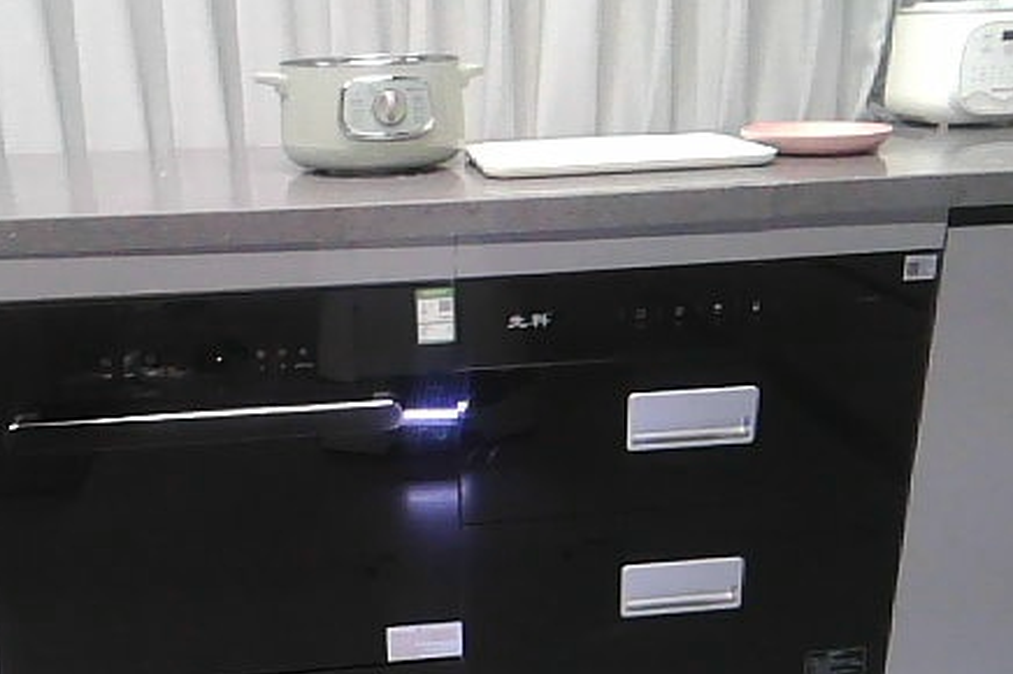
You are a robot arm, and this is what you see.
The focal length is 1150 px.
how long the pot located at (379,112) is? 0.23m
The pink plate located at (818,140) — depth? 1.48m
